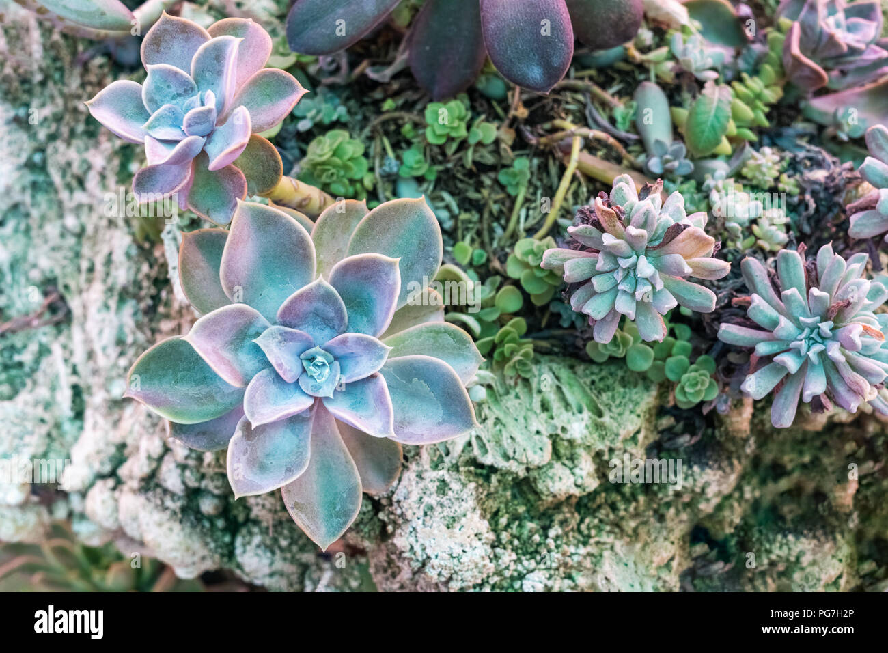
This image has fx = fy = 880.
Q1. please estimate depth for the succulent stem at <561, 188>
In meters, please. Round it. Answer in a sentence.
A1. The succulent stem at <561, 188> appears at a camera distance of 0.35 m.

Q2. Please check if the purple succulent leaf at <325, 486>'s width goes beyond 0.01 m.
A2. Yes

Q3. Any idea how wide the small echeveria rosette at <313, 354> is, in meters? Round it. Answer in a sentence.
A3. A gripper closing on the small echeveria rosette at <313, 354> needs an opening of about 0.11 m.

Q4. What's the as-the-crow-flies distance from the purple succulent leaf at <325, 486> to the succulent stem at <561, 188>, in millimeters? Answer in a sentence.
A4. From the purple succulent leaf at <325, 486> to the succulent stem at <561, 188> it is 154 mm.

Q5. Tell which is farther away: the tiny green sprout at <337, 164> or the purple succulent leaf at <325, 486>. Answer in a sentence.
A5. In terms of distance to the camera, between the tiny green sprout at <337, 164> and the purple succulent leaf at <325, 486> the larger belongs to the tiny green sprout.

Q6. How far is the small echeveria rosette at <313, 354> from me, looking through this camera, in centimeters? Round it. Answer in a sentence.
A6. From the lens, the small echeveria rosette at <313, 354> is about 28 cm away.

